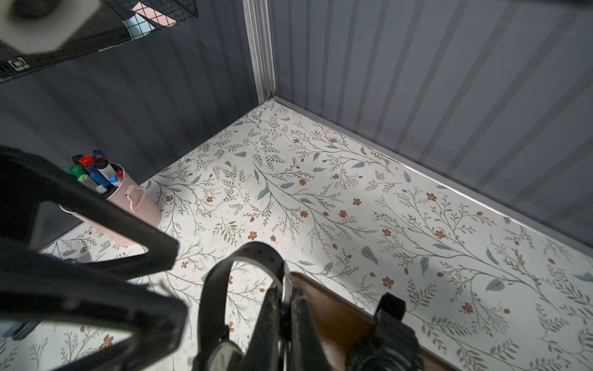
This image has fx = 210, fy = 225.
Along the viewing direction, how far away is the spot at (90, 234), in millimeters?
~405 millimeters
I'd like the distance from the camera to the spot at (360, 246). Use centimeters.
~36.4 centimeters
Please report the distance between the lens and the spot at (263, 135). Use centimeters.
~55.4 centimeters
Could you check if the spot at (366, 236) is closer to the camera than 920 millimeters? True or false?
true
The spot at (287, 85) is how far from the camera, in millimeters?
~639 millimeters
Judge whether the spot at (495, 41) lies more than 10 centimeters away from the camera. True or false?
true
